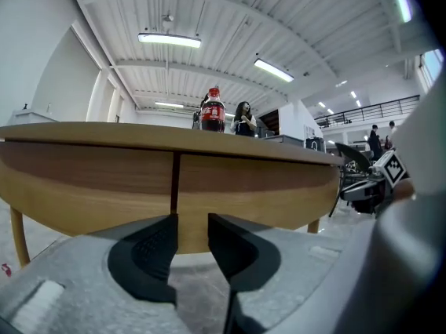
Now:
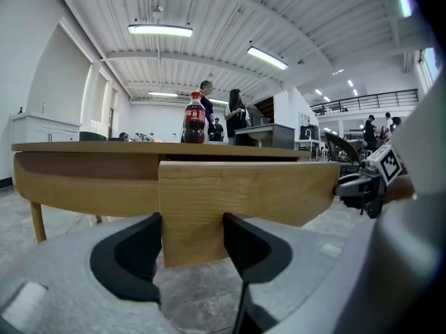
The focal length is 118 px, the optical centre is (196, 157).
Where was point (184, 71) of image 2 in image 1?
[191, 83]
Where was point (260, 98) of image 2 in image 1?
[265, 111]
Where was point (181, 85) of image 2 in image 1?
[187, 97]
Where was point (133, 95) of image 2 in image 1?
[140, 104]
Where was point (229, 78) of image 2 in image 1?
[235, 90]
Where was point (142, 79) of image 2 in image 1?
[149, 89]
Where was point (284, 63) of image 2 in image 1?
[290, 76]
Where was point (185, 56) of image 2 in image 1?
[193, 68]
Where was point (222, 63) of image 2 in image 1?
[228, 76]
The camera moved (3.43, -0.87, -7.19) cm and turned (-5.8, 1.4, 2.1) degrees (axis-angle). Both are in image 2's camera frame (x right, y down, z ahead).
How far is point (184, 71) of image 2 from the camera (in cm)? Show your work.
Same point in image 1: (191, 83)
Lens distortion: too large to triangulate
Depth by eye ≈ 333.7 cm
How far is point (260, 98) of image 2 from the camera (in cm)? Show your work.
Same point in image 1: (265, 111)
Lens distortion: too large to triangulate
Depth by eye ≈ 431.9 cm
